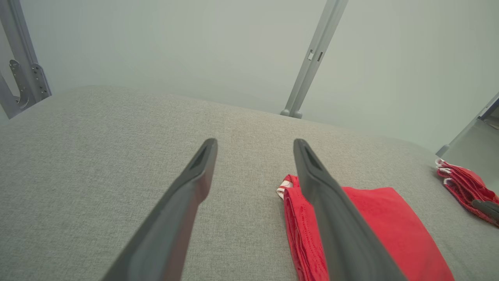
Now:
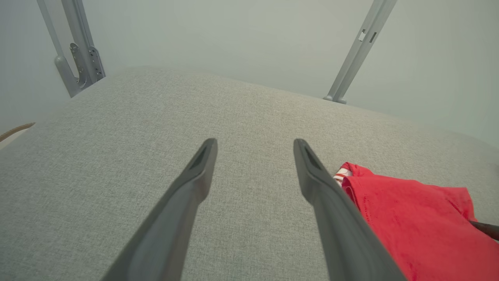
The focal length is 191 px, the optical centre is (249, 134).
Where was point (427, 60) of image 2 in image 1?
[367, 75]
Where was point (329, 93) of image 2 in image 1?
[286, 107]
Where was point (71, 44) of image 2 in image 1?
[11, 61]
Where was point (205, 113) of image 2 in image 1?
[152, 134]
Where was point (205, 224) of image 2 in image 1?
hidden
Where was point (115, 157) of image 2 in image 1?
[48, 186]
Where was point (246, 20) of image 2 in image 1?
[201, 40]
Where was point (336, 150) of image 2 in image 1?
[282, 163]
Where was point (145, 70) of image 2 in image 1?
[91, 91]
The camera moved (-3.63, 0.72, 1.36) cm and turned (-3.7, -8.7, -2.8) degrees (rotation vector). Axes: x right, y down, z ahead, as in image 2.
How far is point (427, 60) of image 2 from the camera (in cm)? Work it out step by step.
Match in image 1: (367, 75)
Lens distortion: too large to triangulate
Depth ≈ 64.2 cm
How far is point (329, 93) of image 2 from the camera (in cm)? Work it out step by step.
Match in image 1: (286, 107)
Lens distortion: small
Corrected for the turn = (286, 107) rotated by (3.7, 8.7, 2.8) degrees = (320, 95)
Parallax in x = 320 − 329 = -9 px, too small to triangulate
Depth ≈ 76.3 cm
